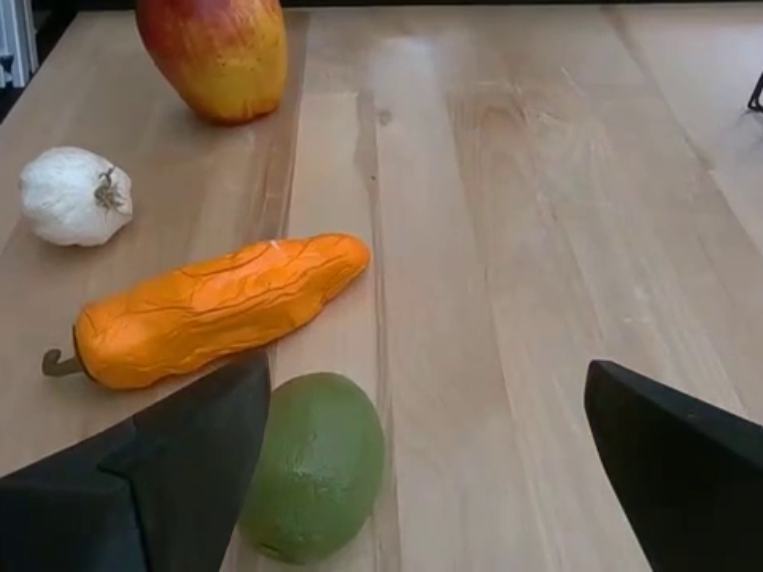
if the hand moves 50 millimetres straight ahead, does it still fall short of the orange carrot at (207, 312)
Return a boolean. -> True
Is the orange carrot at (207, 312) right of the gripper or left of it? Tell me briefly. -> Left, no doubt.
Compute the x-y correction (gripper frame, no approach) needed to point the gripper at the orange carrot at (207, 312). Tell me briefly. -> It's 80 millimetres to the left and 22 millimetres down.
